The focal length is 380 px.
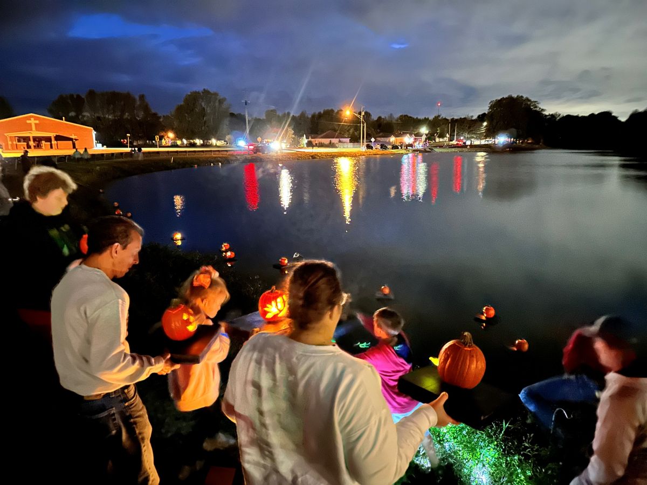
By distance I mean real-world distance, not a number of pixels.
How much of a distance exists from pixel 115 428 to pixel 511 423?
518 cm

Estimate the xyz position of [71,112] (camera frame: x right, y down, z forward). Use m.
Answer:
(-44.05, -22.80, 66.56)

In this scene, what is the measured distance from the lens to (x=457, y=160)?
211 feet

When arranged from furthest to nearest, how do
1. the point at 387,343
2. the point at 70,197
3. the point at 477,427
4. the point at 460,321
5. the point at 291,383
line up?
the point at 70,197 → the point at 460,321 → the point at 387,343 → the point at 477,427 → the point at 291,383

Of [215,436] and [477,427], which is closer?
[477,427]

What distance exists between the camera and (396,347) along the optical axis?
453 centimetres

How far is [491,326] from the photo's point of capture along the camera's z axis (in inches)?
379

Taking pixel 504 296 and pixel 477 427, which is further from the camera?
pixel 504 296

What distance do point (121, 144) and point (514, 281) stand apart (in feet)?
265

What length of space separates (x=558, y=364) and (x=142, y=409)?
27.3 ft

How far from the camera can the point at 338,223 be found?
18.2m

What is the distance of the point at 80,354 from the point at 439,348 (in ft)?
24.7

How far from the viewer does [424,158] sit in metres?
70.7

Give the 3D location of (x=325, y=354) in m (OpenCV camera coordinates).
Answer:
(0.01, 0.45, 1.53)

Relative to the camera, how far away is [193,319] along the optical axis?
3607 mm

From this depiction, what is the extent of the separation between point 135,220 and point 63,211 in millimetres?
12310

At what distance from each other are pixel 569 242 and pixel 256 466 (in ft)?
65.9

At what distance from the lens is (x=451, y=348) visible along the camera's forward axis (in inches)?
129

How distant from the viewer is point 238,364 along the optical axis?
5.75ft

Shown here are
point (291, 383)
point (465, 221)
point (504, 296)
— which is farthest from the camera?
point (465, 221)

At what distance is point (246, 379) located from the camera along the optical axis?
1707 millimetres

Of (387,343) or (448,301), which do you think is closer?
(387,343)

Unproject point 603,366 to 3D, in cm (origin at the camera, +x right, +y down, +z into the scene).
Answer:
(197, 87, 267)
